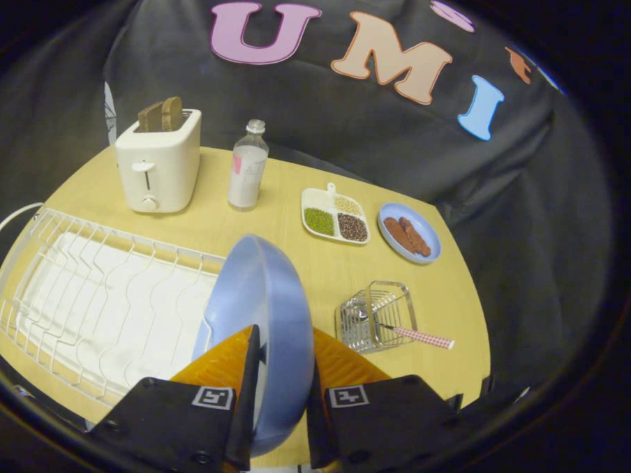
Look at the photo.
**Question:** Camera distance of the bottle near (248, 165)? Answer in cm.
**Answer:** 35.8 centimetres

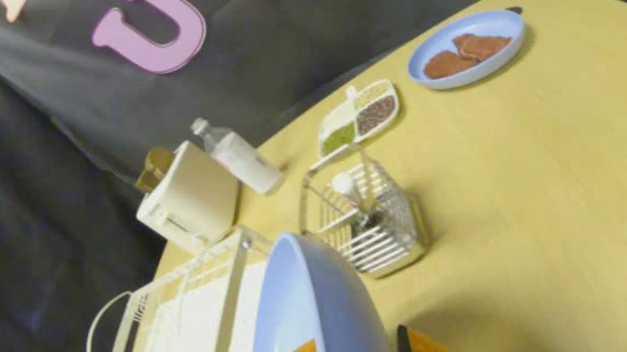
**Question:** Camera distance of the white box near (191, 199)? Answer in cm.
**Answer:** 63.1 centimetres

